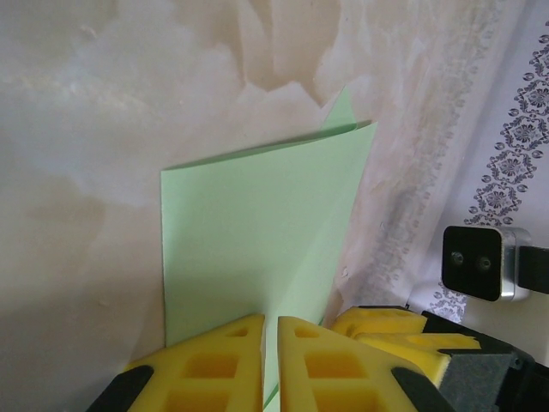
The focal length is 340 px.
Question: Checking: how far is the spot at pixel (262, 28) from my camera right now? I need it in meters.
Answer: 0.063

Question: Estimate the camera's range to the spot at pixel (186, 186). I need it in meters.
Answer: 0.061

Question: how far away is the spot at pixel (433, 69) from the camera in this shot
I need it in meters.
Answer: 0.181

